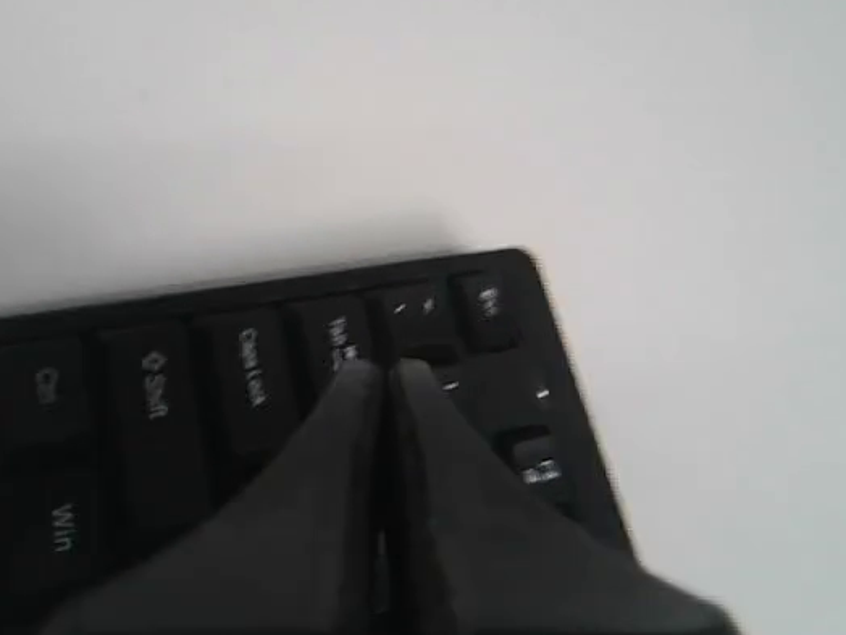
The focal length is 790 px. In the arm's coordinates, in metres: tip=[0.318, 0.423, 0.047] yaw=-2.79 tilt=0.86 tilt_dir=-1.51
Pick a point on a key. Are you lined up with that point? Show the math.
Key: pixel (154, 407)
Where the gripper would land, going straight down: (287, 511)
Offset right in the picture ≈ -0.031 m
Offset up in the picture ≈ 0.015 m
Picture right, in the arm's axes = (cos(yaw), sin(yaw)) = (cos(-2.79), sin(-2.79)) = (-0.939, -0.344)
Picture up, in the arm's axes = (-sin(yaw), cos(yaw)) = (0.344, -0.939)
Move = offset right × picture right + offset up × picture up = -0.031 × (-0.939, -0.344) + 0.015 × (0.344, -0.939) = (0.034, -0.003) m
Goal = tip + move = (0.318, 0.423) + (0.034, -0.003) = (0.352, 0.420) m
Distance to move = √(0.034² + (-0.003)²) = 0.034 m
Lined up (within 0.02 m)? 0.034 ≥ 0.02, so no
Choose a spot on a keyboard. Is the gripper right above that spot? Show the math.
Keyboard: pixel (57, 443)
Where the gripper would land, going straight down: (287, 511)
Offset right in the picture ≈ -0.047 m
Offset up in the picture ≈ 0.006 m
Picture right, in the arm's axes = (cos(yaw), sin(yaw)) = (cos(-2.79), sin(-2.79)) = (-0.939, -0.344)
Picture up, in the arm's axes = (-sin(yaw), cos(yaw)) = (0.344, -0.939)
Move = offset right × picture right + offset up × picture up = -0.047 × (-0.939, -0.344) + 0.006 × (0.344, -0.939) = (0.046, 0.011) m
Goal = tip + move = (0.318, 0.423) + (0.046, 0.011) = (0.364, 0.434) m
Distance to move = √(0.046² + 0.011²) = 0.047 m
Lined up (within 0.02 m)? 0.047 ≥ 0.02, so no
